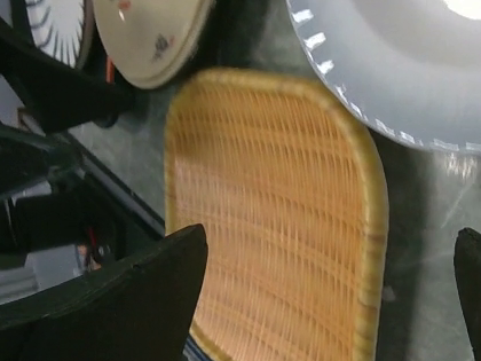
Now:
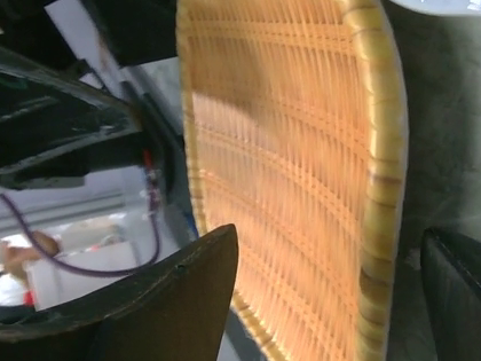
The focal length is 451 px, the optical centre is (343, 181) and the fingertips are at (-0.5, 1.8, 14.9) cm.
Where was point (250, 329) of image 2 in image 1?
out of view
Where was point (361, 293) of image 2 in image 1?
[356, 317]
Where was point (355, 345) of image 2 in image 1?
[350, 360]
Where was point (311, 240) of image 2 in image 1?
[296, 291]
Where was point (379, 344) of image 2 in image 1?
[370, 355]
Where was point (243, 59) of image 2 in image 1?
[232, 152]
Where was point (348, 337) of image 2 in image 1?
[338, 360]
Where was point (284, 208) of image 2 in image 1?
[268, 268]
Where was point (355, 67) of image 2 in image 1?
[346, 164]
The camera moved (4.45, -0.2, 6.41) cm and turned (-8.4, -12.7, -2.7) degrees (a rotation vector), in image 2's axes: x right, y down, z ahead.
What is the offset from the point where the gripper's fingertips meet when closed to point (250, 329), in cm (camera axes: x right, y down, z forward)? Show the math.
Match in image 1: out of view, so can't triangulate
Depth by eye ≈ 25.1 cm
Right of the camera = (x − centre x) × depth / focal length = (250 − 343) × 25.1 / 451 = -5.2 cm
Down from the camera = (y − centre y) × depth / focal length = (329 − 181) × 25.1 / 451 = 8.2 cm
Offset = (right, down, depth) − fingertips = (-5.2, 8.2, 25.1) − (-0.5, 1.8, 14.9) = (-4.7, 6.4, 10.2) cm
Is that point where the fingertips would close? no
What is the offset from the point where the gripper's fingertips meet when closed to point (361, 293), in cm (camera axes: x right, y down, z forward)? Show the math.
Match in image 1: (356, 317)
Lens distortion: small
Corrected for the turn = (356, 317) rotated by (8.4, 12.7, 2.7) degrees = (451, 253)
Disparity in x = 451 − 361 = 90 px
Pixels from centre = 451 − 343 = 108 px
Depth = (focal length × move right − pixels from centre × move ahead) / disparity = (451 × 4.45 − 108 × 6.41) / 90 = (2006.95 − 692.28) / 90 = 1314.67 / 90 = 14.6 cm
Right of the camera = (x − centre x) × depth / focal length = (361 − 343) × 14.6 / 451 = 0.6 cm
Down from the camera = (y − centre y) × depth / focal length = (293 − 181) × 14.6 / 451 = 3.6 cm
Offset = (right, down, depth) − fingertips = (0.6, 3.6, 14.6) − (-0.5, 1.8, 14.9) = (1.1, 1.8, -0.3) cm
Is that point where the fingertips would close? maybe
